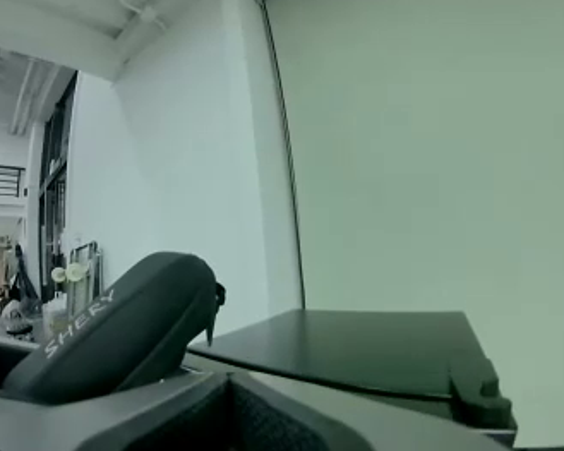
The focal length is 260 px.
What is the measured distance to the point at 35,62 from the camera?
3069 millimetres

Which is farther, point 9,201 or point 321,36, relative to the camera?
point 9,201

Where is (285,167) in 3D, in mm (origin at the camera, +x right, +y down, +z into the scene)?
(18, -245, 1093)

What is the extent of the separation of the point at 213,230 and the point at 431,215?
829mm

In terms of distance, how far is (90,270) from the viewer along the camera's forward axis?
146.5 centimetres

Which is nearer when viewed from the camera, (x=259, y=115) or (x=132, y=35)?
(x=259, y=115)

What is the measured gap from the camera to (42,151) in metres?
4.382

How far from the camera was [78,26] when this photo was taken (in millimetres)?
1301

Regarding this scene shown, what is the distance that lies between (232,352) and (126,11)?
2292 mm

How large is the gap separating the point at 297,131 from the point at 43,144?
21.806ft

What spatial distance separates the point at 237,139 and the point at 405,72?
68.2cm

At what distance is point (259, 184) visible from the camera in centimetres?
91.0

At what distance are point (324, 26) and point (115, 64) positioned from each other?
1.599 metres

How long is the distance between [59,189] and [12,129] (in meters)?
4.006

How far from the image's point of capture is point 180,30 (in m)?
1.306

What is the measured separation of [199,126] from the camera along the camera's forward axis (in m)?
1.170

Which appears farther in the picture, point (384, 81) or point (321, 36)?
point (321, 36)

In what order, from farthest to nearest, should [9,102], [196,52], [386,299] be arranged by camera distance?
[9,102] > [196,52] > [386,299]

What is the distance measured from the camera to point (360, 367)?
273mm

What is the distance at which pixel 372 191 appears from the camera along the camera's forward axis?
0.942 meters

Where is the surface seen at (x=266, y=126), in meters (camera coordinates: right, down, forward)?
(-0.053, -0.400, 1.021)

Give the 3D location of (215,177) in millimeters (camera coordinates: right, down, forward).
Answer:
(-287, -215, 1103)

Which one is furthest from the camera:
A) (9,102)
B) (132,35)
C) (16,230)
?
(16,230)
